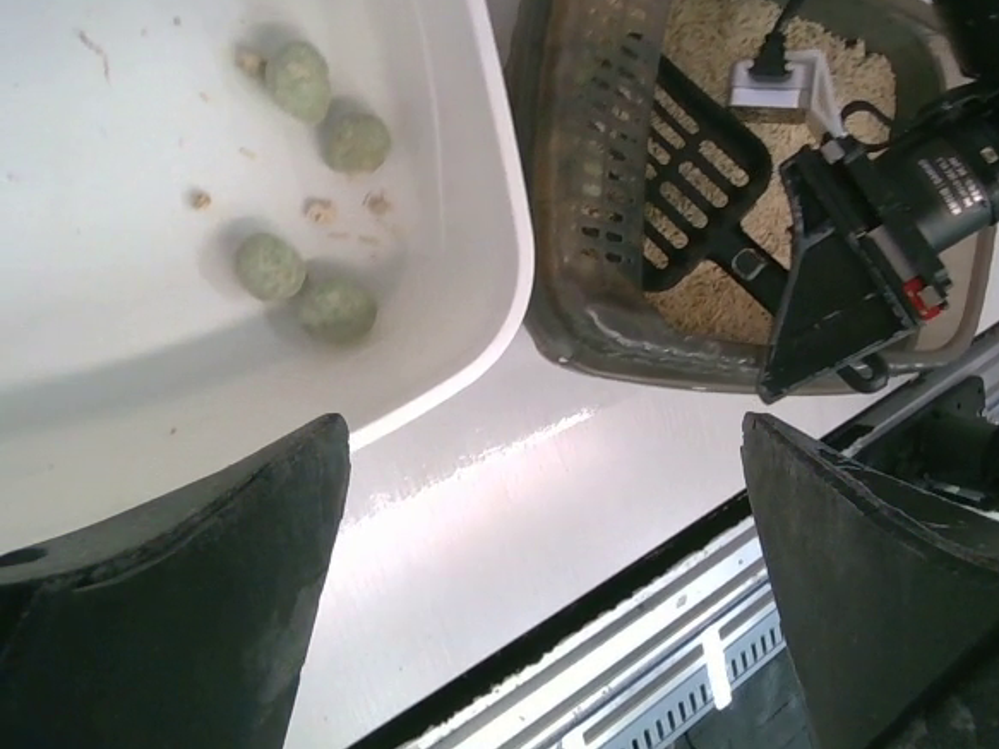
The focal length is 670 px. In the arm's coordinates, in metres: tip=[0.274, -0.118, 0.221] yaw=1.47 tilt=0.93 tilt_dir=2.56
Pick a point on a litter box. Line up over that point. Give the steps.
Litter box: at (595, 5)
Going straight down, the gripper lands at: (330, 355)
Offset right in the image ≈ 0.110 m
Offset up in the image ≈ 0.162 m
Image right, in the arm's axes = (cos(yaw), sin(yaw)) = (cos(1.47), sin(1.47)) = (0.101, 0.995)
Image up, in the arm's axes = (-sin(yaw), cos(yaw)) = (-0.995, 0.101)
Move = offset right × image right + offset up × image up = 0.110 × (0.101, 0.995) + 0.162 × (-0.995, 0.101) = (-0.150, 0.126) m
New position = tip + move = (0.274, -0.118) + (-0.150, 0.126) = (0.124, 0.008) m
Distance to move = √((-0.150)² + 0.126²) = 0.196 m
Lined up before moving (within 0.02 m)? 0.196 ≥ 0.02, so no
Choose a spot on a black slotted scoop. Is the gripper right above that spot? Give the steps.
Black slotted scoop: at (710, 165)
Going straight down, the gripper lands at: (330, 355)
Offset right in the image ≈ 0.183 m
Offset up in the image ≈ 0.095 m
Image right, in the arm's axes = (cos(yaw), sin(yaw)) = (cos(1.47), sin(1.47)) = (0.101, 0.995)
Image up, in the arm's axes = (-sin(yaw), cos(yaw)) = (-0.995, 0.101)
Move = offset right × image right + offset up × image up = 0.183 × (0.101, 0.995) + 0.095 × (-0.995, 0.101) = (-0.076, 0.192) m
New position = tip + move = (0.274, -0.118) + (-0.076, 0.192) = (0.198, 0.074) m
Distance to move = √((-0.076)² + 0.192²) = 0.206 m
Lined up (within 0.02 m)? 0.206 ≥ 0.02, so no
